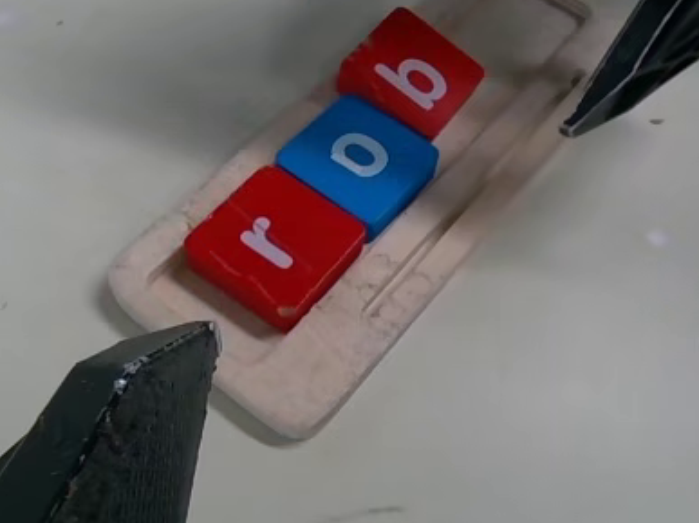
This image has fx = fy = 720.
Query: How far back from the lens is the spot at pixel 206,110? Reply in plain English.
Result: Depth: 18.8 centimetres.
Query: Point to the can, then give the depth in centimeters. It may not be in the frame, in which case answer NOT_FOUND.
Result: NOT_FOUND
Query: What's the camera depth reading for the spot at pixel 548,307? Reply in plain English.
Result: 16.9 centimetres or so.
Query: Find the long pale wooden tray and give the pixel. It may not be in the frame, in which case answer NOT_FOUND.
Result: 291,377
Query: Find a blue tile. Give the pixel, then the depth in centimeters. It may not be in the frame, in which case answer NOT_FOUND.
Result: 358,163, 17.6 centimetres
